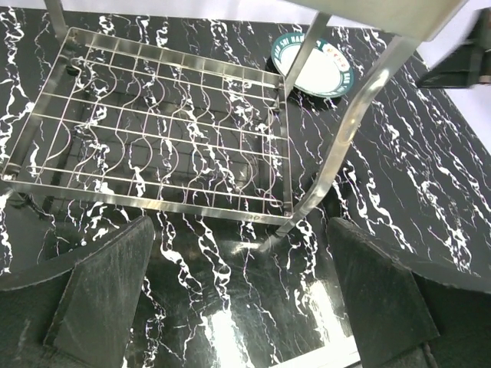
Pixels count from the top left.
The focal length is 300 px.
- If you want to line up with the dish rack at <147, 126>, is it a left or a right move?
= left
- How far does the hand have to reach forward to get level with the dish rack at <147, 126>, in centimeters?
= 32.9
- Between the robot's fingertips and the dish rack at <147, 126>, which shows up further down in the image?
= the robot's fingertips
